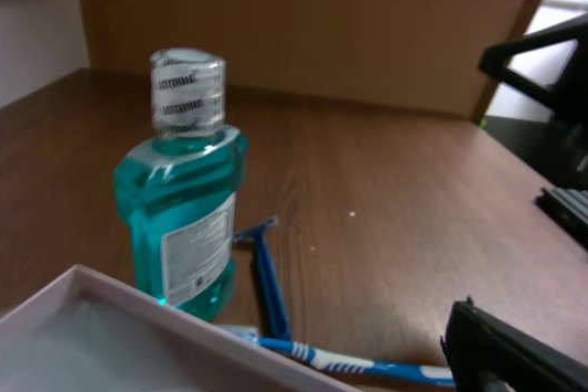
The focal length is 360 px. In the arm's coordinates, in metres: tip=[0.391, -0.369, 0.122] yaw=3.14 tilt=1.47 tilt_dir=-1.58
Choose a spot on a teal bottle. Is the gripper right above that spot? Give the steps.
Teal bottle: pixel (179, 175)
Going straight down, the gripper lands: below the image
Gap right in the image ≈ -0.044 m
Gap up in the image ≈ 0.082 m
Image right, in the arm's axes = (cos(yaw), sin(yaw)) = (cos(3.14), sin(3.14)) = (-1.000, 0.002)
Image up, in the arm's axes = (-sin(yaw), cos(yaw)) = (-0.002, -1.000)
Move = gap right * image right + gap up * image up = -0.044 * (-1.000, 0.002) + 0.082 * (-0.002, -1.000) = (0.044, -0.082) m
Goal = tip + move = (0.391, -0.369) + (0.044, -0.082) = (0.435, -0.451) m
Distance to move = sqrt(0.044^2 + (-0.082)^2) = 0.093 m
Lined up (within 0.02 m)? 0.093 >= 0.02, so no
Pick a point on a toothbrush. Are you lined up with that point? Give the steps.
Toothbrush: pixel (323, 360)
Going straight down, the gripper lands: below the image
Gap right in the image ≈ 0.042 m
Gap up in the image ≈ 0.074 m
Image right, in the arm's axes = (cos(yaw), sin(yaw)) = (cos(3.14), sin(3.14)) = (-1.000, 0.002)
Image up, in the arm's axes = (-sin(yaw), cos(yaw)) = (-0.002, -1.000)
Move = gap right * image right + gap up * image up = 0.042 * (-1.000, 0.002) + 0.074 * (-0.002, -1.000) = (-0.042, -0.074) m
Goal = tip + move = (0.391, -0.369) + (-0.042, -0.074) = (0.349, -0.443) m
Distance to move = sqrt((-0.042)^2 + (-0.074)^2) = 0.085 m
Lined up (within 0.02 m)? 0.085 >= 0.02, so no
